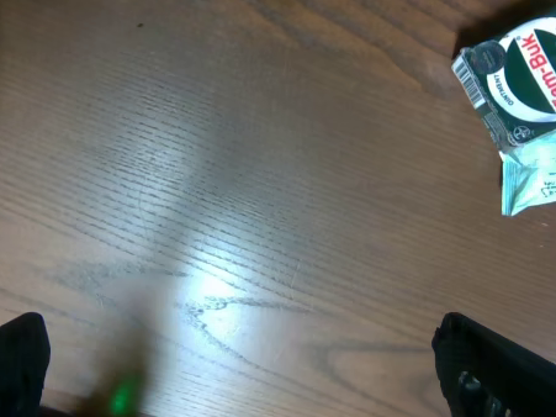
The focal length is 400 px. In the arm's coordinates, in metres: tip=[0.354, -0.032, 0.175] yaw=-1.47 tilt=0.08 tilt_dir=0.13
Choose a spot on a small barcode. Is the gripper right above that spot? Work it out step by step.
Small barcode: pixel (465, 77)
Where the gripper would land: (237, 145)
Error right in the picture ≈ 0.131 m
Error up in the picture ≈ 0.048 m
Picture right, in the arm's axes = (cos(yaw), sin(yaw)) = (cos(-1.47), sin(-1.47)) = (0.101, -0.995)
Picture up, in the arm's axes = (-sin(yaw), cos(yaw)) = (0.995, 0.101)
Move = error right × picture right + error up × picture up = 0.131 × (0.101, -0.995) + 0.048 × (0.995, 0.101) = (0.061, -0.125) m
New position = tip + move = (0.354, -0.032) + (0.061, -0.125) = (0.415, -0.157) m
Distance to move = √(0.061² + (-0.125)²) = 0.139 m
Lined up (within 0.02 m)? 0.139 ≥ 0.02, so no
